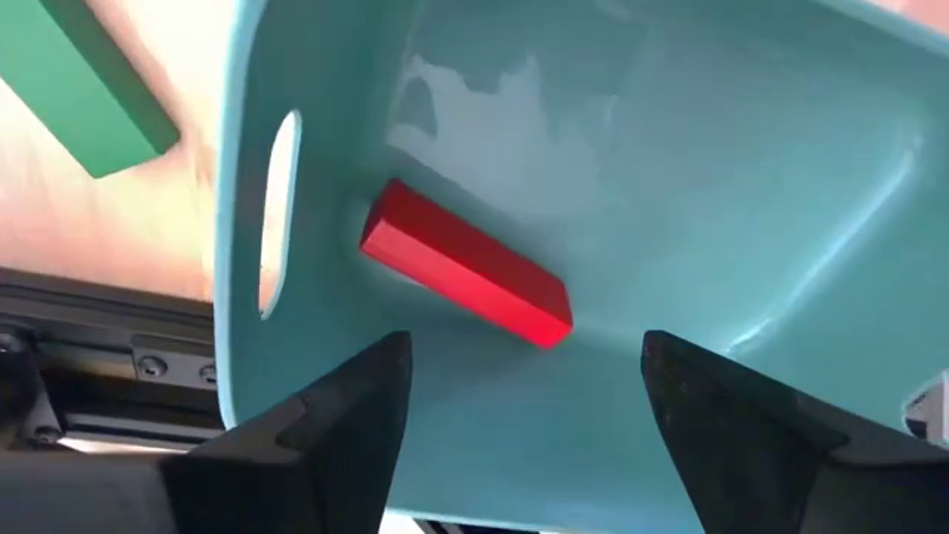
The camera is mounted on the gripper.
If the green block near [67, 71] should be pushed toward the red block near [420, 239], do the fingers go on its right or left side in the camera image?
left
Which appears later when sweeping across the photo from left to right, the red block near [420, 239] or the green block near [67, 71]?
the red block
